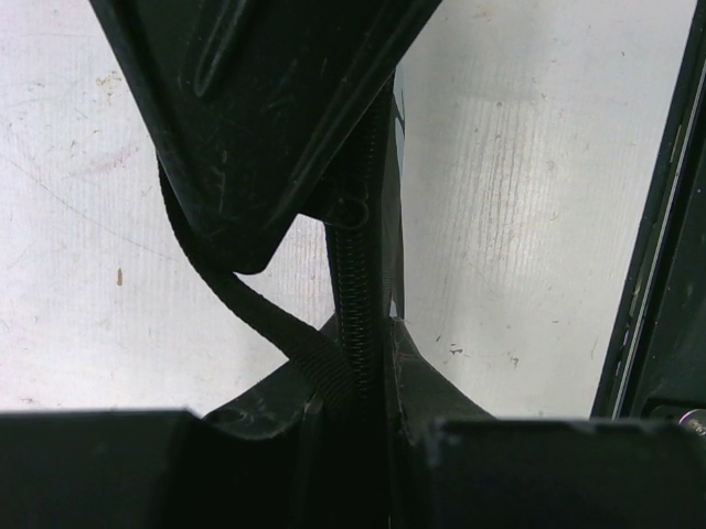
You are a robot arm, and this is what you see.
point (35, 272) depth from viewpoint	34.0 cm.
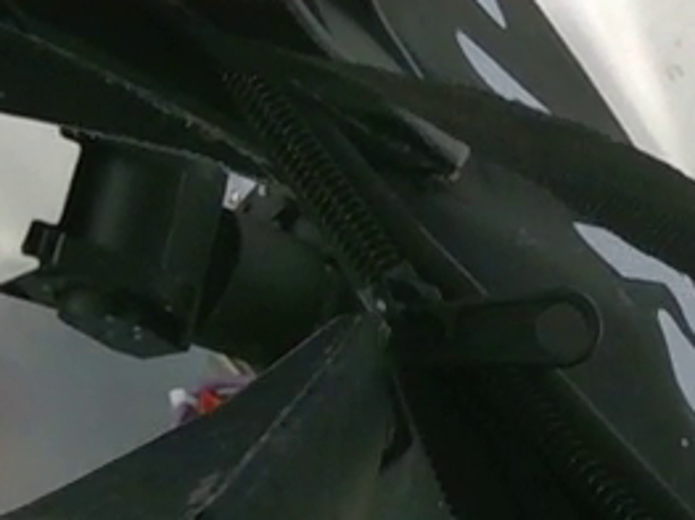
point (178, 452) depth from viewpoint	10.2 cm.
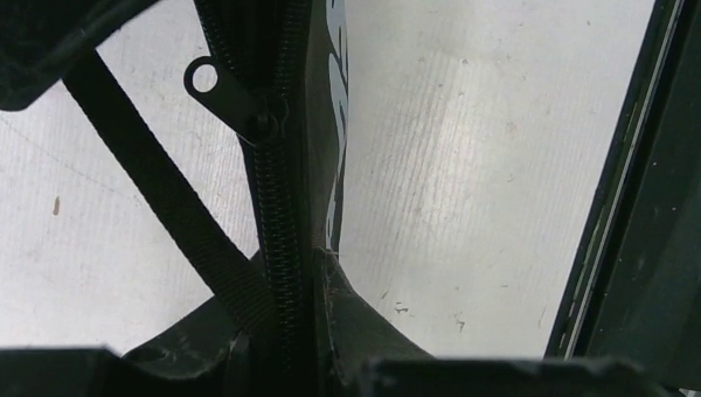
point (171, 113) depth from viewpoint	31.0 cm.
